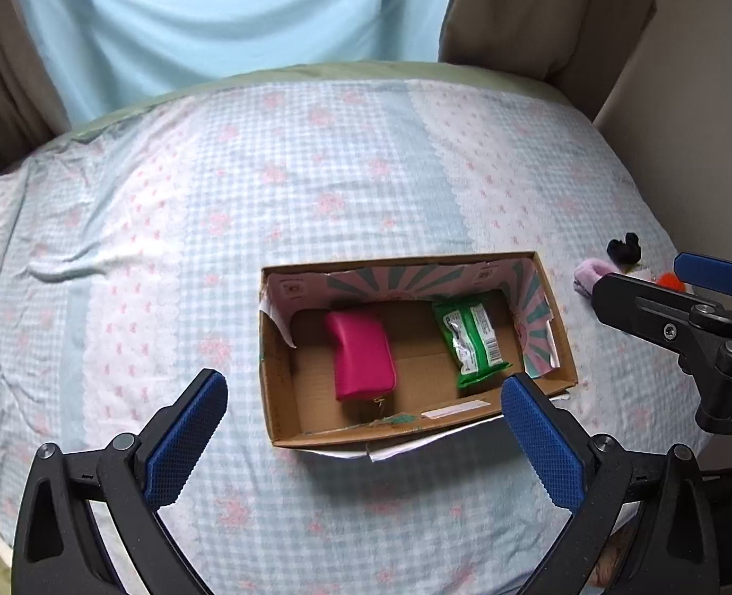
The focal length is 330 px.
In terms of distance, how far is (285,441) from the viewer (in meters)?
0.26

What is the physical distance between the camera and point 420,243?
18.01 inches

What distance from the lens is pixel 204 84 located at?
57.5 centimetres

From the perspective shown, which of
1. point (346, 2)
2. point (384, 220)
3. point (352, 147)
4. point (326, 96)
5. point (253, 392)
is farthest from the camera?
point (346, 2)

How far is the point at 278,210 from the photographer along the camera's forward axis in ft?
1.51

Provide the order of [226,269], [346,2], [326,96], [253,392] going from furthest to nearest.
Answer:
[346,2], [326,96], [226,269], [253,392]

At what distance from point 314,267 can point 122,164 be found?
1.691 feet

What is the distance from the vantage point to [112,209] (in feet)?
1.45

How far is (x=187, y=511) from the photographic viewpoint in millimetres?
290

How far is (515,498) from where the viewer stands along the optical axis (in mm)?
324

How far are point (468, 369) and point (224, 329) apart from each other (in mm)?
302

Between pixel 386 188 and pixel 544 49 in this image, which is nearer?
pixel 386 188

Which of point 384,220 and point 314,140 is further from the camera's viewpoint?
point 314,140

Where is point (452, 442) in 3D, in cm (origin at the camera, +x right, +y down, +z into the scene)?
(10.3, 17.4, 35.4)

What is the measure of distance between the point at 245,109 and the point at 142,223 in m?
0.30

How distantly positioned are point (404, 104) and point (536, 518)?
73.9 cm

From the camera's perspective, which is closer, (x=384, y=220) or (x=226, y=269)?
(x=226, y=269)

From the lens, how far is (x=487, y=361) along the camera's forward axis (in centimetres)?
36.3

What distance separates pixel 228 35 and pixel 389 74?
50.7 cm

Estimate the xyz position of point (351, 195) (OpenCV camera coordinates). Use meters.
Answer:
(-0.021, -0.155, 0.478)

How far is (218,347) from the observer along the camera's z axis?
378 millimetres

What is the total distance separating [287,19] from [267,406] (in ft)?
3.15

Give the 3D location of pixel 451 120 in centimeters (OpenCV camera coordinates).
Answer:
(17.0, -35.1, 56.6)
